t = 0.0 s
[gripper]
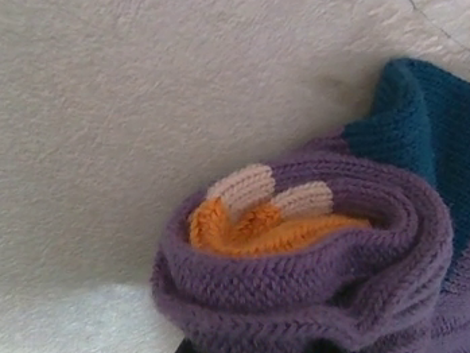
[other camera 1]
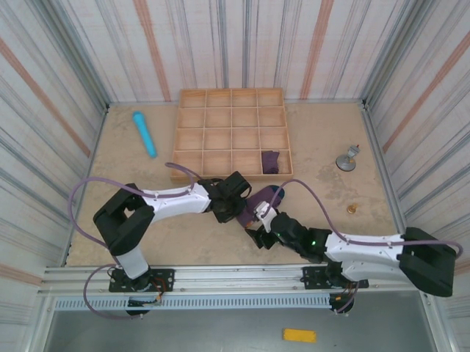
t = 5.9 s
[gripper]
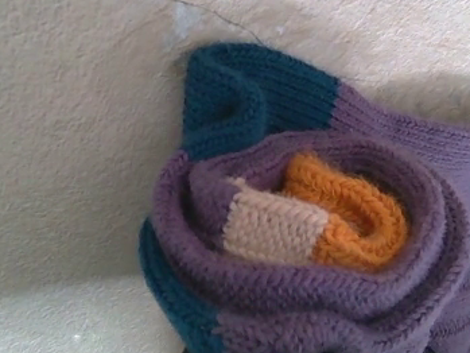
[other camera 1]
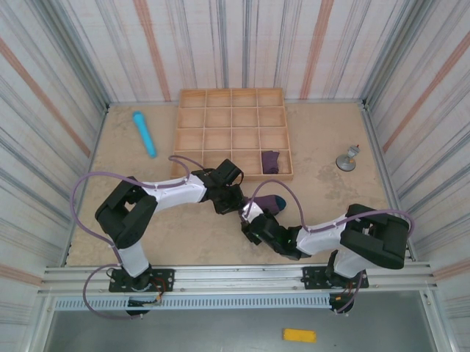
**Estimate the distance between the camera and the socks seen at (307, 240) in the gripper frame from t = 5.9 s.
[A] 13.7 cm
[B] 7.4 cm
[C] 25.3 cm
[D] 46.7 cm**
[B]

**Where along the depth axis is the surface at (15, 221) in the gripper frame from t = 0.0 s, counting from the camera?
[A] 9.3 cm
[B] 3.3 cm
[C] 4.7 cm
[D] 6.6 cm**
[A]

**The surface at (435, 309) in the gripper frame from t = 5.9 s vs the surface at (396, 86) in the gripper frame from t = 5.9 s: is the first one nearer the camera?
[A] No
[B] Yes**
[B]

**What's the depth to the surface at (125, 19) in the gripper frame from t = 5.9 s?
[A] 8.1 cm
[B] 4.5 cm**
[A]

